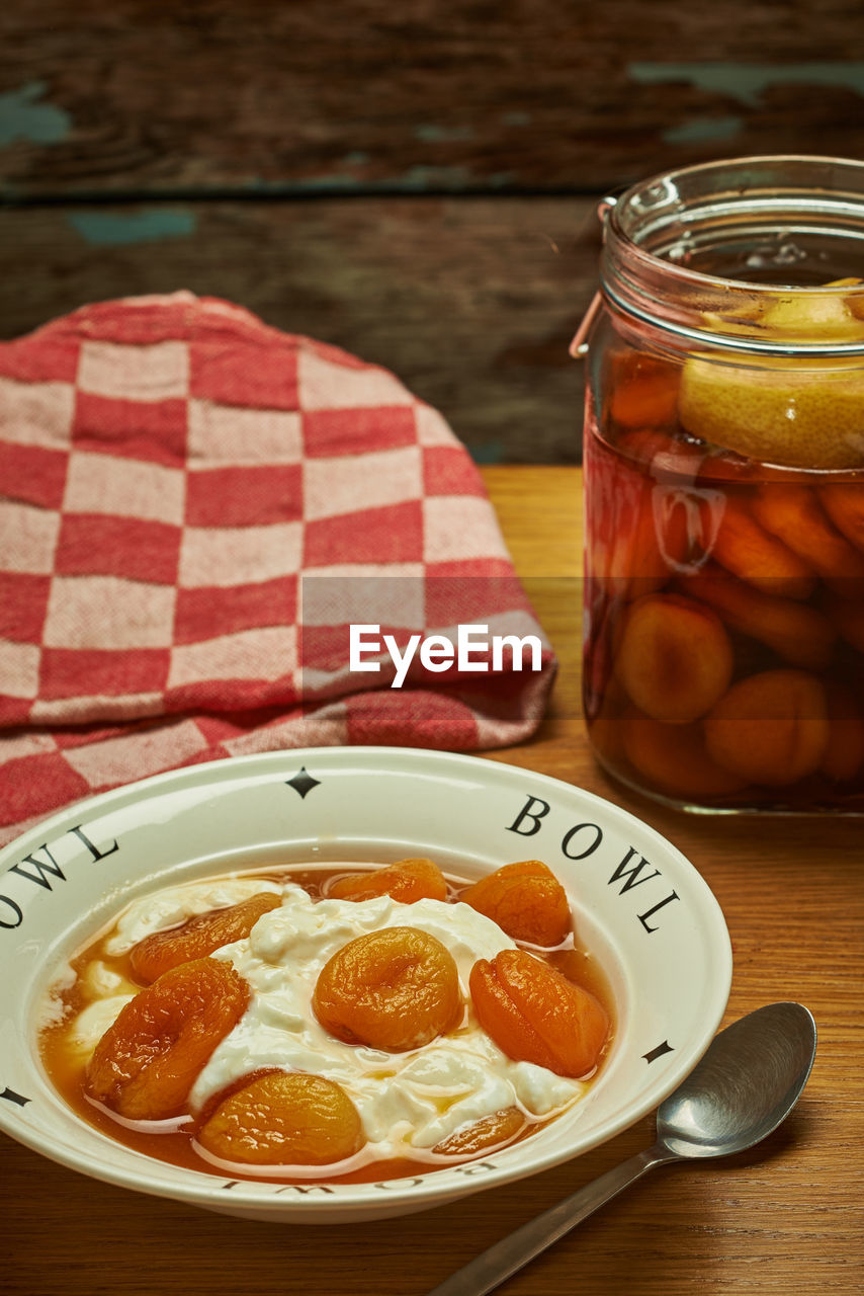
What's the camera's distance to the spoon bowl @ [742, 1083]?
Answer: 20.7 in
